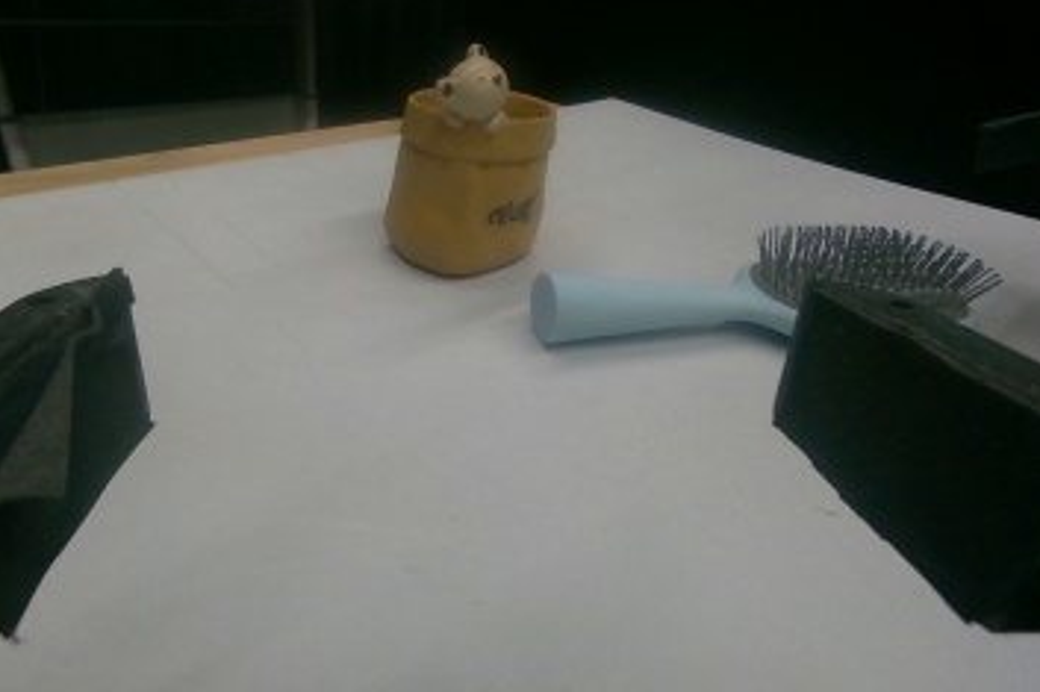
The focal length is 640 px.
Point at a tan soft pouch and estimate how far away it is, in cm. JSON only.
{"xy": [469, 192], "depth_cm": 30.0}
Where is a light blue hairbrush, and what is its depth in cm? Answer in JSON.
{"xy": [646, 301], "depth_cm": 28.1}
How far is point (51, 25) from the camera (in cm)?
141.6
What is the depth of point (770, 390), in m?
0.267
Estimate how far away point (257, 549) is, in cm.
17.9
